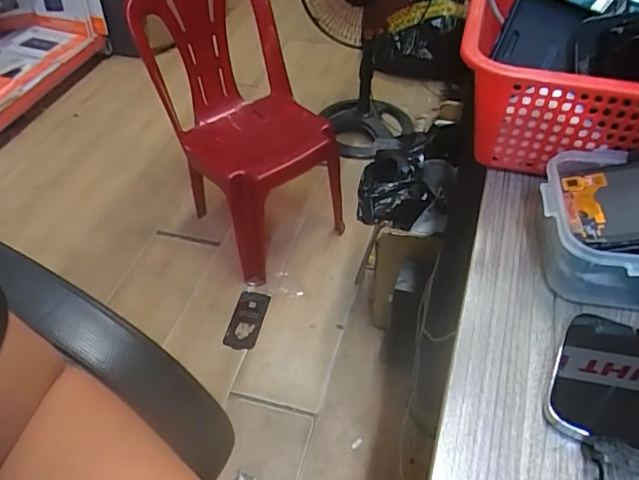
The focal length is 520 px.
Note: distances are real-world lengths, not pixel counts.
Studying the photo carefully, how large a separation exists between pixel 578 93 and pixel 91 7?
2.158m

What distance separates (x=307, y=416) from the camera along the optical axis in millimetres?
1045

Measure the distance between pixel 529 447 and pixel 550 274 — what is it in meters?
0.106

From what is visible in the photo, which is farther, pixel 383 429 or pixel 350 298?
pixel 350 298

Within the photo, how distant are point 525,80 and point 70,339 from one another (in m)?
0.361

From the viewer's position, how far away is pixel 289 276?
1278 mm

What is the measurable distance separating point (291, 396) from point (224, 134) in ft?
2.030

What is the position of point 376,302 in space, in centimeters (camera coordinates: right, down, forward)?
(12.3, 13.6, 113.4)

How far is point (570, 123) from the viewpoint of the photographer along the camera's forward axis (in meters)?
0.340

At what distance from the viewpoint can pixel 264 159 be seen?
1.116 metres

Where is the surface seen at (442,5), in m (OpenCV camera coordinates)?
(0.366, -0.697, 1.556)

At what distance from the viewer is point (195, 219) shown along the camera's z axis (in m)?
1.429

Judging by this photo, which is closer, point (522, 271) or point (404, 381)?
point (522, 271)

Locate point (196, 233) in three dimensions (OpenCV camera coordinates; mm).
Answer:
(-328, -17, 1396)

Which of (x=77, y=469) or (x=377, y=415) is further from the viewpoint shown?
(x=377, y=415)

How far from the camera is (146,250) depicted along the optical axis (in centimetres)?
140.7

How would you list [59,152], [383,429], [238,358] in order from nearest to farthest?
1. [383,429]
2. [238,358]
3. [59,152]

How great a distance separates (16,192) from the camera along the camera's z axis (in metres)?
1.627

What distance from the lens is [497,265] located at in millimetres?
337

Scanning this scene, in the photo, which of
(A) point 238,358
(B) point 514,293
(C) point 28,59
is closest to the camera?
(B) point 514,293

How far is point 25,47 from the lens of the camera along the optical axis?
195.1 cm

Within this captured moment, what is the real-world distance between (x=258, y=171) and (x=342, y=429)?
544 mm

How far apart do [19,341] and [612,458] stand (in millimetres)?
336
